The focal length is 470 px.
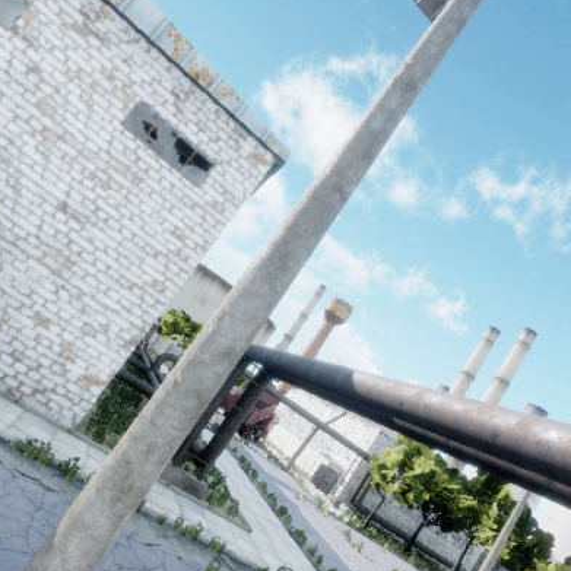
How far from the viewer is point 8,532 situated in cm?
723

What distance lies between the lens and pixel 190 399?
3.57 metres

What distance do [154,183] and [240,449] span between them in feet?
83.7

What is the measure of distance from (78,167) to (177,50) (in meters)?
4.75

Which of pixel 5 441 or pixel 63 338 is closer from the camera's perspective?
pixel 5 441

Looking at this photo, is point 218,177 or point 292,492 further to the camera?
point 292,492

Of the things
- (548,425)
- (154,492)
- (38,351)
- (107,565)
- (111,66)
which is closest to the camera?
(548,425)

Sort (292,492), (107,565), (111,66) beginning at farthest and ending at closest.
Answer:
1. (292,492)
2. (111,66)
3. (107,565)

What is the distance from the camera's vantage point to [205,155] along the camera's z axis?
16049 millimetres

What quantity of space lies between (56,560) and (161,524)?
903 cm

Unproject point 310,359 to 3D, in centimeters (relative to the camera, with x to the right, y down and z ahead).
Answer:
(59, 175, 1057)

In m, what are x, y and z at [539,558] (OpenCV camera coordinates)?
(28.66, 30.78, 47.61)

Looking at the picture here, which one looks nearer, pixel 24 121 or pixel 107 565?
pixel 107 565

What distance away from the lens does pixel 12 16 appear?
2238 cm

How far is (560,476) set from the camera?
4.00 meters

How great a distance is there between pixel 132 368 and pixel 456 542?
39.6 meters

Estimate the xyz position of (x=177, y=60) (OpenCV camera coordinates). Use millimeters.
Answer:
(-3267, -6801, 15644)

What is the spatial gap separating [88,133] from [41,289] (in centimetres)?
485

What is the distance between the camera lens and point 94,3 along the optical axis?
1529 centimetres

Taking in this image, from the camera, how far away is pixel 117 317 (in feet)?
48.7

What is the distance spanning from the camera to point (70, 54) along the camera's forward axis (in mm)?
14989

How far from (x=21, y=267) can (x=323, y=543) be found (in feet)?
56.2

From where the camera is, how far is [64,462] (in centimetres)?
1102
